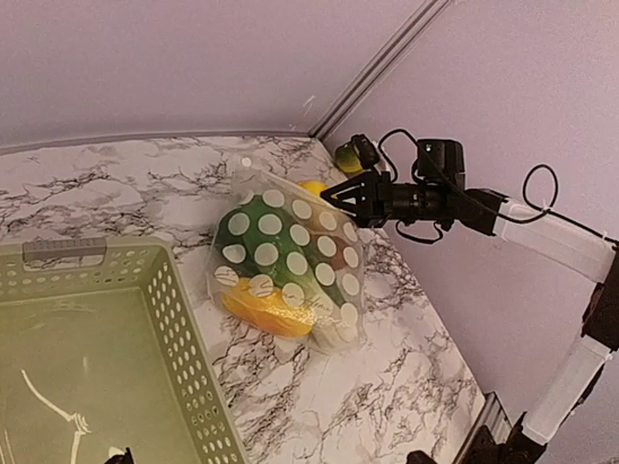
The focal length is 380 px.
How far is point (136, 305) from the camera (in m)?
0.402
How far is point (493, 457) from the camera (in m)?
0.519
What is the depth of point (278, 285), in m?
0.442
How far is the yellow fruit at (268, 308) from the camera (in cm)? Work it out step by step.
Physical size ~ 11.2 cm
Endpoints: (231, 287), (309, 331)
Size in the image = sqrt((309 - 231)**2 + (331 - 287)**2) = 90 px
Depth = focal length * physical size / size in the image = 380 * 11.2 / 90 = 47.3 cm
